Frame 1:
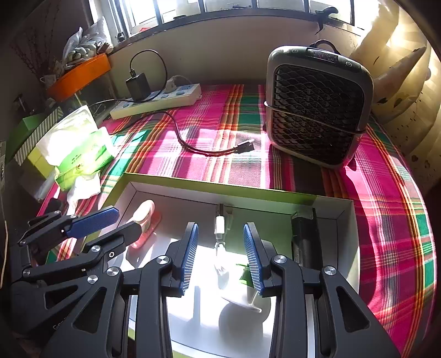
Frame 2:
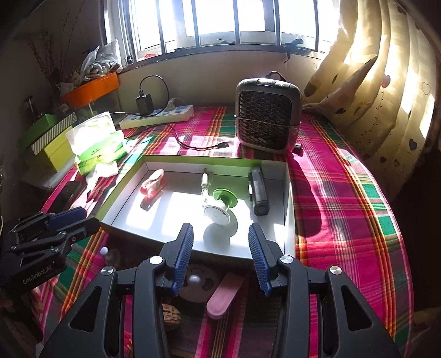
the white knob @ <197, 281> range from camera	0.136 m
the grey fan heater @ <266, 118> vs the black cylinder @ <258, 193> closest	the black cylinder
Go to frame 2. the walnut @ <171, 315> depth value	0.113 m
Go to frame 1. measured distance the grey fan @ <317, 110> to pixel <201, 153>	0.156 m
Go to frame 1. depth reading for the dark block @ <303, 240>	0.115 m
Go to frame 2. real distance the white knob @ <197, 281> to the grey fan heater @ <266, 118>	0.254 m
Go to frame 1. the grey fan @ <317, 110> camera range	0.135 m
